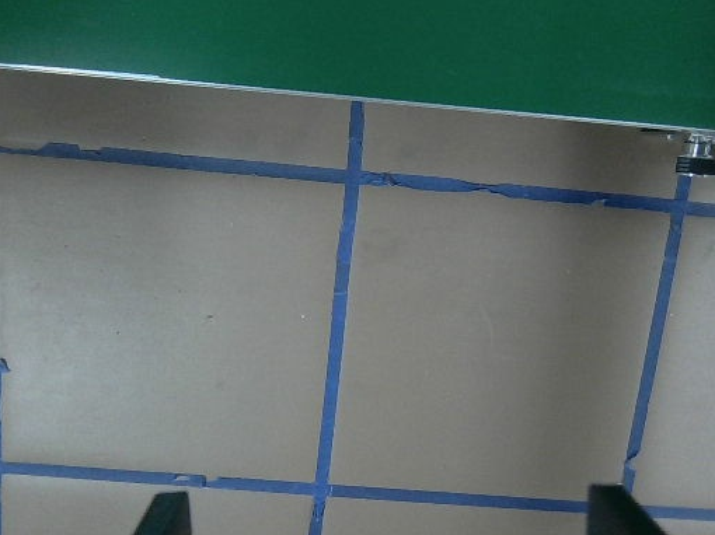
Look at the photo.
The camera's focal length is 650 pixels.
### Any idea how far pixel x=45, y=441 is from pixel x=239, y=482?
(a) 297 mm
(b) 148 mm
b

### How far is pixel x=589, y=272 from me, looking through this camera?
(a) 798 mm
(b) 484 mm
b

### What's the 3D distance pixel x=680, y=76 to pixel x=589, y=272?
(a) 85 mm
(b) 151 mm
(c) 270 mm
(d) 47 mm
b

### How far away does pixel x=45, y=441 sit from the point where this was shot?
(a) 145 mm
(b) 264 mm
(c) 481 mm
(d) 874 mm
c

### How far back from the lens is pixel x=425, y=348?
(a) 486 mm
(b) 1048 mm
a

### how far away is pixel x=310, y=80 from the camera in this shot
(a) 1462 mm
(b) 2873 mm
(c) 744 mm
(d) 379 mm
d

### Guess how far pixel x=680, y=76 is from the lens.
(a) 85 mm
(b) 182 mm
(c) 392 mm
(d) 845 mm
c

### how far away is pixel x=710, y=331 from the camera in this shot
(a) 146 mm
(b) 220 mm
(c) 498 mm
(d) 331 mm
c

